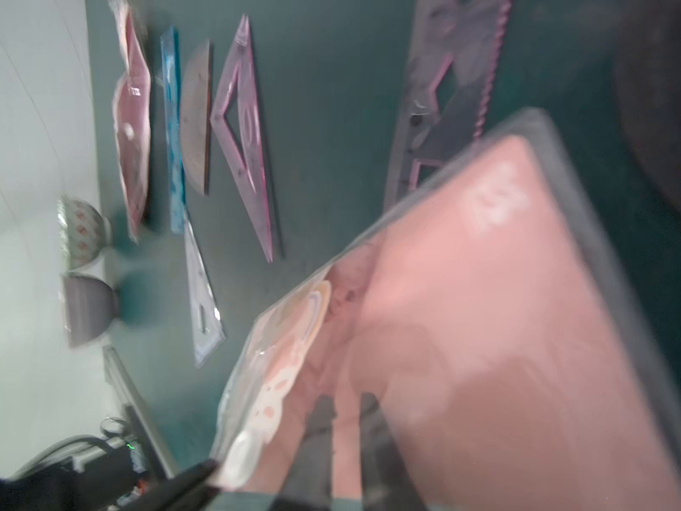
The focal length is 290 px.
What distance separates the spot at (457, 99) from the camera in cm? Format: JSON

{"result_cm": 10.0}

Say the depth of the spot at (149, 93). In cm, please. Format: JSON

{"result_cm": 33.1}

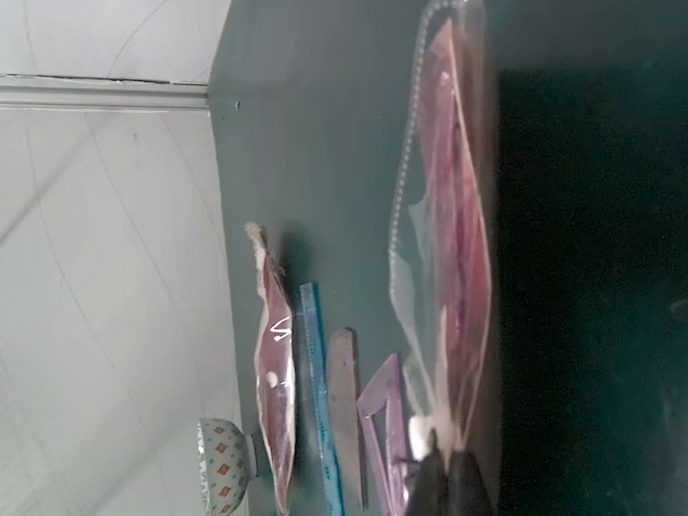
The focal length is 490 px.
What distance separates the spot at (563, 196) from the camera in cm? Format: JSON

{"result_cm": 13.0}

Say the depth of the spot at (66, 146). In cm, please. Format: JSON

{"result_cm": 73.6}

